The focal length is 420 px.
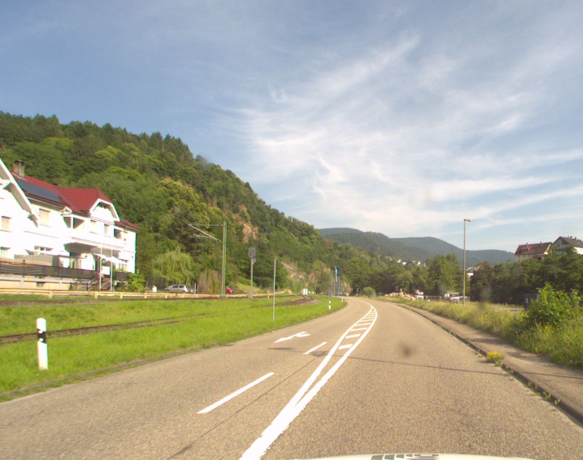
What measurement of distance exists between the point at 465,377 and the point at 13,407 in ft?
23.5

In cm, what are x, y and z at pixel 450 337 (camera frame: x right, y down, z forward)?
(590, 391, 1438)

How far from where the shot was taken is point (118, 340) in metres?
14.6

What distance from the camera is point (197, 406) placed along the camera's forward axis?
20.5 feet

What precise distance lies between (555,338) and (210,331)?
1314 centimetres

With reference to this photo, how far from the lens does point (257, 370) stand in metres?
9.17

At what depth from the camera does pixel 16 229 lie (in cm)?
4477

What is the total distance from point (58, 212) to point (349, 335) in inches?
1630

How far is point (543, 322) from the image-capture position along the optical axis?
10669 millimetres

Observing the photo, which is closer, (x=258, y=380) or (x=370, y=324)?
(x=258, y=380)

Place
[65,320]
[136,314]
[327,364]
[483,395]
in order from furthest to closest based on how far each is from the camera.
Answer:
[136,314] > [65,320] > [327,364] > [483,395]

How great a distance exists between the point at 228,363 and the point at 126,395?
3117 millimetres

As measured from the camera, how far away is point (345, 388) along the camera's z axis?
6.80 m

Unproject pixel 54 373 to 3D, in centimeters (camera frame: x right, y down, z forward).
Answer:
(-438, 281, 915)

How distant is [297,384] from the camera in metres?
7.43

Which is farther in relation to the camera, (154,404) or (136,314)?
(136,314)

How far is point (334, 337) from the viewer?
1607 centimetres

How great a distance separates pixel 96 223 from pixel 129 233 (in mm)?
8207

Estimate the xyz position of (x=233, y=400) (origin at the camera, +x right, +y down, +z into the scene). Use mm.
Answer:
(-831, 2554, 6453)

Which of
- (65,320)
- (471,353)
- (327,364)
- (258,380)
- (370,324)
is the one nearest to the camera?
(258,380)

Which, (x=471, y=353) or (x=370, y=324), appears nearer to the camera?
(x=471, y=353)

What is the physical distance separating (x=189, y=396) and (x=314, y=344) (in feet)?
24.1

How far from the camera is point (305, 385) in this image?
7139 mm
